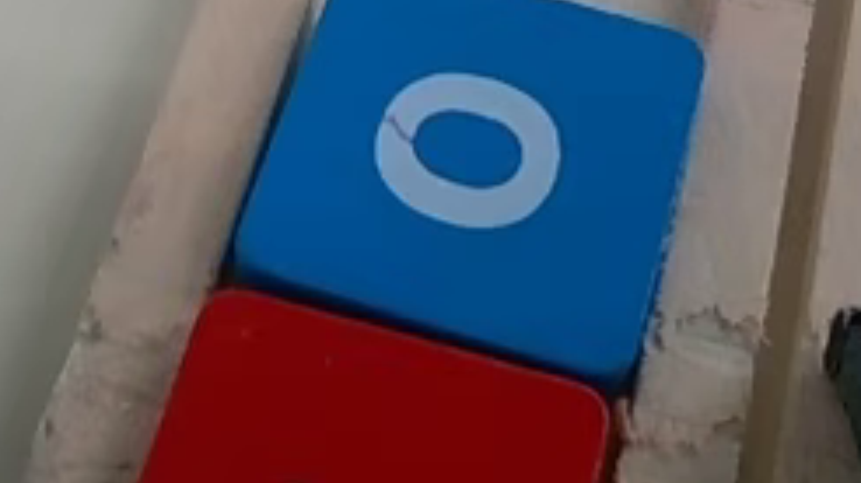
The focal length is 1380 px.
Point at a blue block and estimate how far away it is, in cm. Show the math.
Position in the image: (467, 176)
Edges: (284, 105), (674, 219)
Apparent span = √((674 - 284)² + (219 - 105)²) = 406 px
Actual span ≈ 3.1 cm
Depth = focal length · actual span / apparent span = 1380 · 3.1 / 406 = 10.5 cm
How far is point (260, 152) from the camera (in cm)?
11.3
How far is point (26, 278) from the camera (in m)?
0.12
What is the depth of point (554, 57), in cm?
11.0
